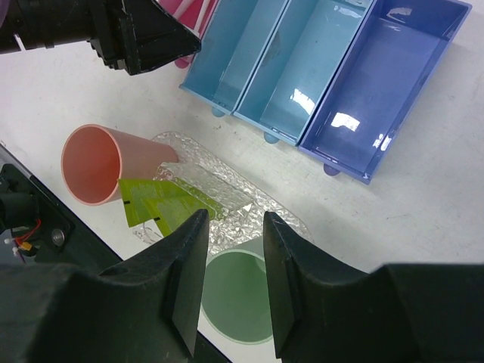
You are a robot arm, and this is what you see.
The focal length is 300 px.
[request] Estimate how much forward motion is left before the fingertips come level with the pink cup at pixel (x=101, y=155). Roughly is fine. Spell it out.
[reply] eighteen centimetres
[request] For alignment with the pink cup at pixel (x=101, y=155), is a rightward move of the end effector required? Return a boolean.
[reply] false
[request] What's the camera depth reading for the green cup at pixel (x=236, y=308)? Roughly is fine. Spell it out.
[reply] thirty centimetres
